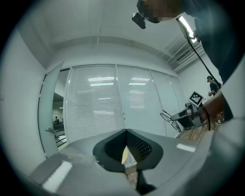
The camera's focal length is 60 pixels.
(1) In terms of distance to the camera, which is greater: the point at (112,68) or the point at (133,45)?
A. the point at (133,45)
B. the point at (112,68)
Solution: A
(2) How far back from the lens is the point at (161,57)?
A. 5.7 m
B. 3.6 m
C. 2.2 m
Solution: C
(3) How far is the point at (175,112) from me, looking through this camera?
A. 0.6 m
B. 0.3 m
C. 1.6 m
D. 1.0 m
Solution: C
(4) Give me the range from the camera to the point at (76,121).
A. 0.4 m
B. 0.8 m
Solution: B
(5) Could you estimate how far the point at (129,112) is from the camera?
A. 1.1 m
B. 0.5 m
C. 0.2 m
Solution: A
(6) The point at (91,82) — depth?
A. 9.1 m
B. 1.1 m
C. 2.2 m
D. 4.5 m
Solution: B
